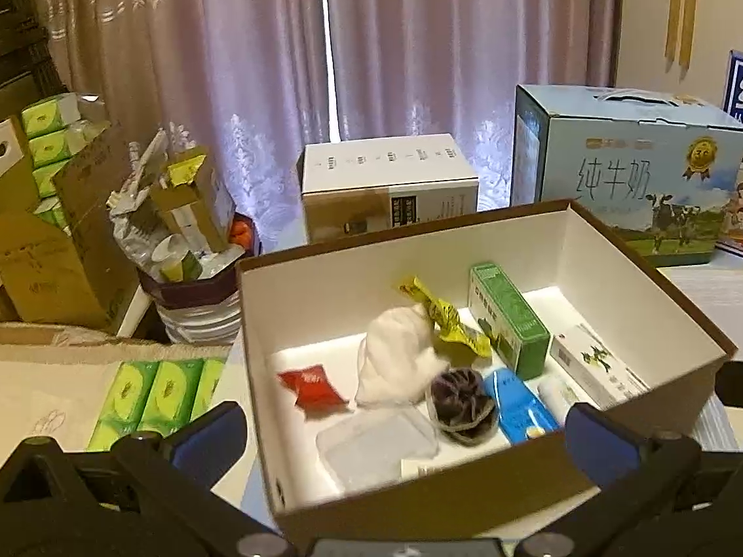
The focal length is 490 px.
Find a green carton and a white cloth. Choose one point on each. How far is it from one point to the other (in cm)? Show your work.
Green carton: at (508, 318), depth ≈ 43.2 cm
White cloth: at (397, 360), depth ≈ 42.3 cm
Offset across the image ≈ 10.6 cm
Depth offset = 43.2 - 42.3 = 0.9 cm
Distance = sqrt(offset across the image^2 + depth offset^2) = sqrt(10.6^2 + 0.9^2) = 10.6 cm
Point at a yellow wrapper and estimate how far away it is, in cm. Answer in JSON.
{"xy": [446, 321], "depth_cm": 43.4}
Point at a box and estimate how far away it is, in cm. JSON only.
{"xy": [439, 504], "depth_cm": 26.9}
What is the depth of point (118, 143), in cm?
104.9
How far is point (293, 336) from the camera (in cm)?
47.4
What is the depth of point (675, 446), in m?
0.085
